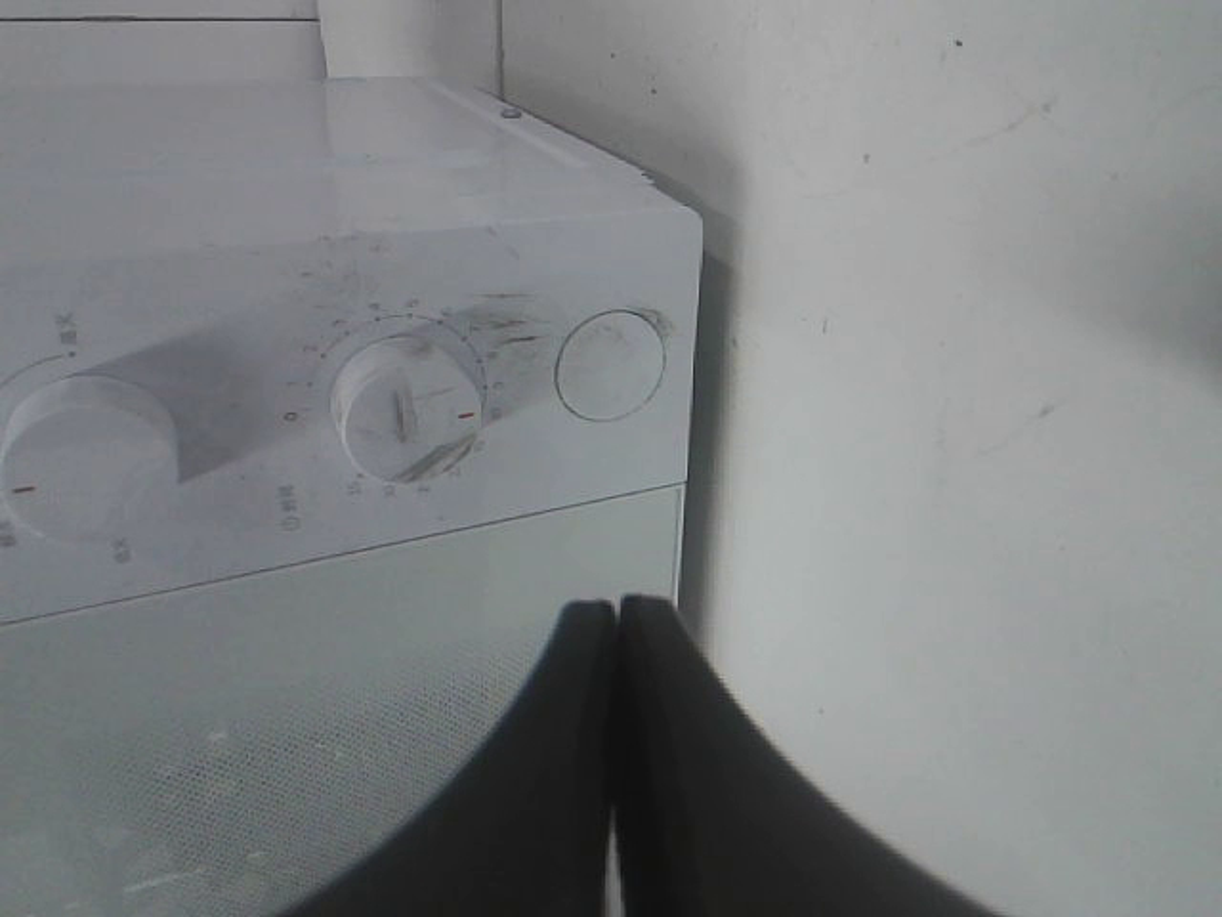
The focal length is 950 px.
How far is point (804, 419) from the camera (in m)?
0.275
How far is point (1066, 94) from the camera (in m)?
0.178
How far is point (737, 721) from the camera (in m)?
0.087
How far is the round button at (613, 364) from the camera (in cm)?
29.2
